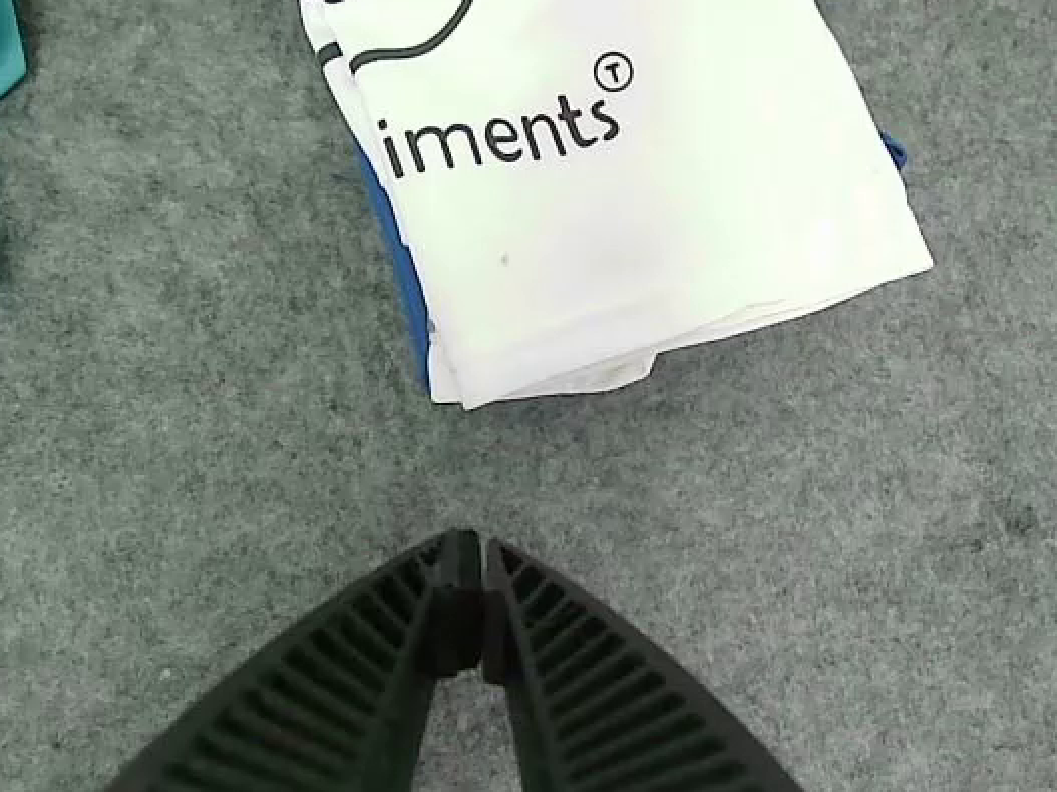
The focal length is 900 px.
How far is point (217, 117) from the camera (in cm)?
27.1
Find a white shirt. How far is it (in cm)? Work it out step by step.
Pixel: (622, 149)
Opposite edges: (370, 185), (831, 32)
Size in the image = √((831 - 370)² + (185 - 32)²) = 486 px
Real size ≈ 14.3 cm
Distance = focal length × real size / size in the image = 900 × 14.3 / 486 = 26.5 cm
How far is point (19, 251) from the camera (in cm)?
25.8
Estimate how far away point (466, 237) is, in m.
0.25
